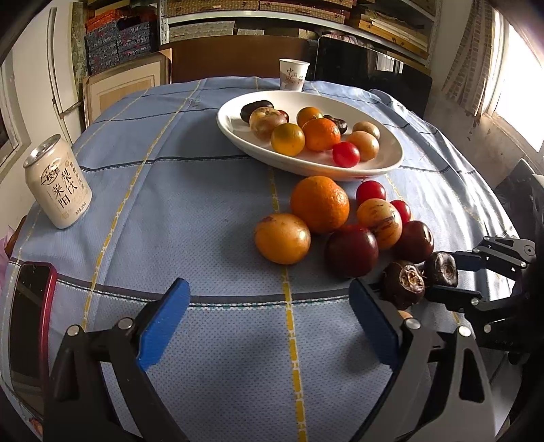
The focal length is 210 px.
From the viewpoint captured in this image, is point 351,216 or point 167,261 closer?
point 167,261

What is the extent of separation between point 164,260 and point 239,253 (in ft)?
0.196

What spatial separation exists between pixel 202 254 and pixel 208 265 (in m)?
0.011

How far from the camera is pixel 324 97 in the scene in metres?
0.327

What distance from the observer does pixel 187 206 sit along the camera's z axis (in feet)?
0.593

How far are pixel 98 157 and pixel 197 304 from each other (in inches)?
10.92

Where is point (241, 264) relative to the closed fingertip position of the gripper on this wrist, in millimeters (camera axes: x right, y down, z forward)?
(-20, -5, 20)

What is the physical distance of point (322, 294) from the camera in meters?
0.140

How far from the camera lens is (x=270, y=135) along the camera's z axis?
22.5 centimetres

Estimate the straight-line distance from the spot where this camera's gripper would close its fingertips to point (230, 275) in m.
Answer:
0.030

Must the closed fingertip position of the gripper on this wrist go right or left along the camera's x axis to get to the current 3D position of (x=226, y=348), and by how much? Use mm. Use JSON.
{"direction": "left", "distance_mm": 26}

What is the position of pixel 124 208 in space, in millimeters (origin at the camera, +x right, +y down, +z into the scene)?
(-145, -16, 174)

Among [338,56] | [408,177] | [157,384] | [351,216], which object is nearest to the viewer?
[157,384]

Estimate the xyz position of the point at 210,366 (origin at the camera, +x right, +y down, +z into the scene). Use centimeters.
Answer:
(-3.5, 8.6, 10.2)

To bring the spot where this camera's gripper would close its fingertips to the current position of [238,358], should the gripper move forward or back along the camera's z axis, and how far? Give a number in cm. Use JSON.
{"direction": "back", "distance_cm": 2.3}

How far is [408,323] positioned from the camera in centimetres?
6.5

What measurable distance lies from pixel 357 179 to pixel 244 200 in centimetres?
11.0

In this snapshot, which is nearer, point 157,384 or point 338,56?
point 157,384

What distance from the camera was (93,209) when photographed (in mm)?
169

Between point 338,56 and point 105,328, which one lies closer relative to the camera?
point 105,328

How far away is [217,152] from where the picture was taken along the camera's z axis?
9.41 inches

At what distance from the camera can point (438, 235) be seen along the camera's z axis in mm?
187

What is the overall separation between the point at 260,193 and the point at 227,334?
0.422ft

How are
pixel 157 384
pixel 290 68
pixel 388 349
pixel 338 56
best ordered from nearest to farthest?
pixel 388 349 → pixel 157 384 → pixel 290 68 → pixel 338 56

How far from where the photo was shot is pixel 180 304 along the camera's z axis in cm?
9.7

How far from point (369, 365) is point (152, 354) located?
12.9 cm

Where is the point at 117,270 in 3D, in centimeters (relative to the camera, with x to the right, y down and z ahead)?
(-12.2, 3.8, 13.4)
